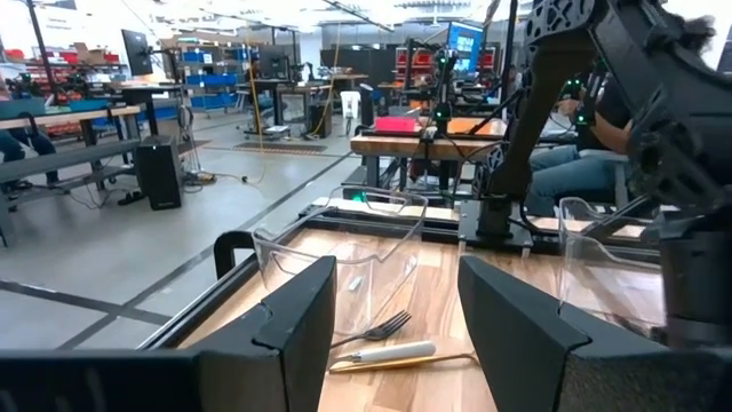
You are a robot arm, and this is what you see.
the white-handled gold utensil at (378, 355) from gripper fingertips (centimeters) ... 32.9
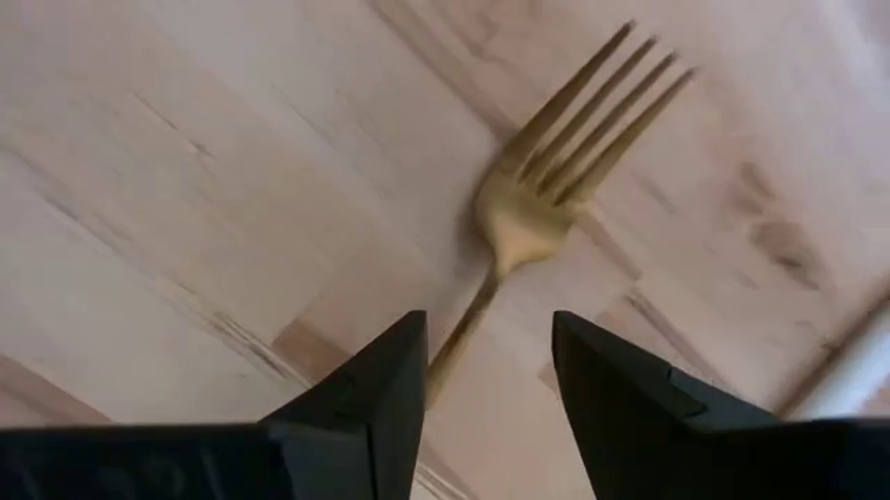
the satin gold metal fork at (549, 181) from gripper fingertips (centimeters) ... 4.2
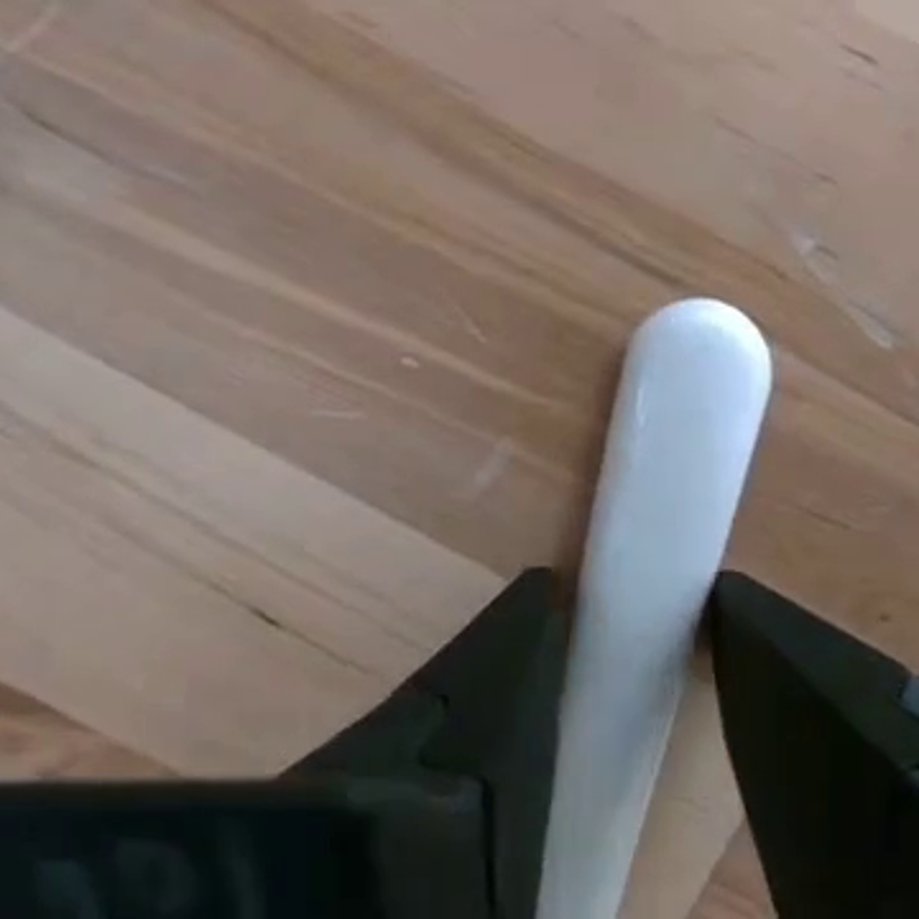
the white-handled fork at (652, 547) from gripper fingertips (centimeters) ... 1.8
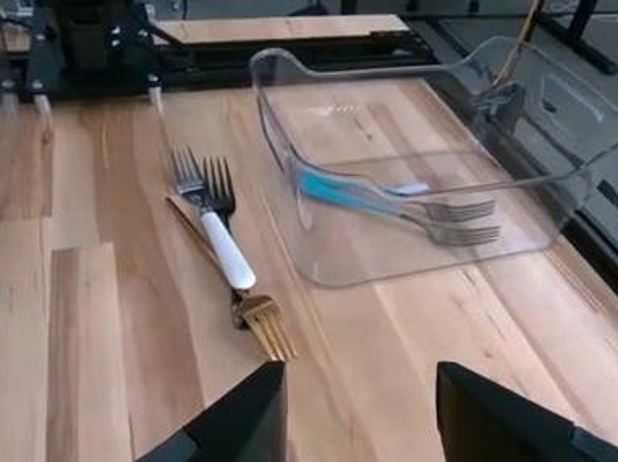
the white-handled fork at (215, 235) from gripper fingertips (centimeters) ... 30.2
